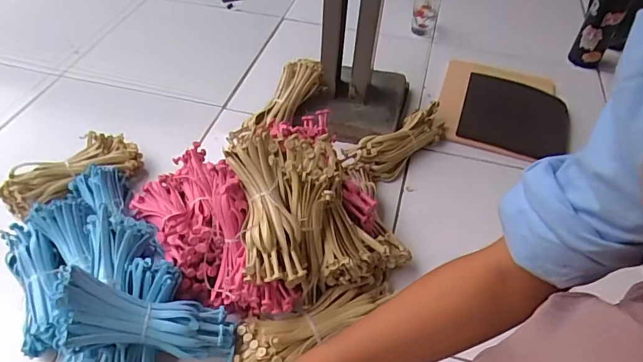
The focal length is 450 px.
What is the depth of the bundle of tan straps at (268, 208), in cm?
59.6
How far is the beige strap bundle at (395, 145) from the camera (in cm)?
85.1
